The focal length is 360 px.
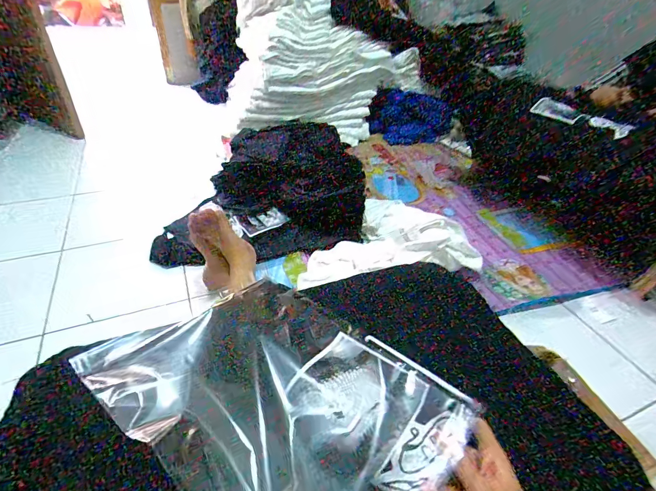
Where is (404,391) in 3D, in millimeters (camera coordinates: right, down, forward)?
(83, 160, 394)

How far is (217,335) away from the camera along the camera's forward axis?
17.42 inches

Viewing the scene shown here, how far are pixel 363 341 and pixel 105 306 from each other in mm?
717

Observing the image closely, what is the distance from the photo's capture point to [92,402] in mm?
366

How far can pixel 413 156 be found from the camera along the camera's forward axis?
162.4cm

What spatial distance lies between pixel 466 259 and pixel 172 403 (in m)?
0.839

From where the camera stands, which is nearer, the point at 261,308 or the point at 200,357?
the point at 200,357

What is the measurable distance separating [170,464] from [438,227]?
0.889 meters

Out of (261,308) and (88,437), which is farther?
(261,308)

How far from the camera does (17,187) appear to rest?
1.206 meters

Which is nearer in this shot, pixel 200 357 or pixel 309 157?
pixel 200 357

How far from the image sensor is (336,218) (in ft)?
3.740

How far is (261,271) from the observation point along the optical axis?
99.0cm

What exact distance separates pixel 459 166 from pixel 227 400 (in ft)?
4.593

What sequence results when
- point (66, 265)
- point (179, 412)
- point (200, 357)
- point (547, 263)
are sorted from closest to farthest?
point (179, 412), point (200, 357), point (66, 265), point (547, 263)

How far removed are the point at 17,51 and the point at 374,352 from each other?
1.675 m

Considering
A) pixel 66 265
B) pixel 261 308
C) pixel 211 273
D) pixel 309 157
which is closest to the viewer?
pixel 261 308

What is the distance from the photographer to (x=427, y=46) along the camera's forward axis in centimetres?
157.1

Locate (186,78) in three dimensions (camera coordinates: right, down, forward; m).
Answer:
(-0.823, -0.973, 2.093)

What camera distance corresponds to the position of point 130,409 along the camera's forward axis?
0.371 m

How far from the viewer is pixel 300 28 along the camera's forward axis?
145.7 centimetres

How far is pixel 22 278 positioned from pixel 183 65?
1638 mm

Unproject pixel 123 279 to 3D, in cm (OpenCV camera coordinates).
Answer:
(-53.6, 8.8, 94.5)
